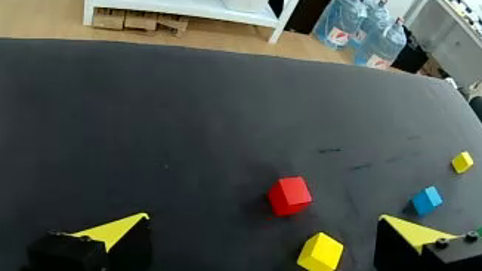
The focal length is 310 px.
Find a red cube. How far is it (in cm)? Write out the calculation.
Location: (289, 196)
Edges: (270, 203), (307, 187)
Size in pixels = sqrt((307 - 270)^2 + (203 - 187)^2) = 40 px
True size ≈ 4.1 cm
Depth = focal length * true size / size in pixels = 310 * 4.1 / 40 = 31.8 cm
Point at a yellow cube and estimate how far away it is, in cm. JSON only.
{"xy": [318, 258], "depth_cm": 26.2}
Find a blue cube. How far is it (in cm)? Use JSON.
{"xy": [428, 199], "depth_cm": 38.3}
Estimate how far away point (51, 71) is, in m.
0.297
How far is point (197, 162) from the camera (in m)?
0.313
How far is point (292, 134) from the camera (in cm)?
40.0
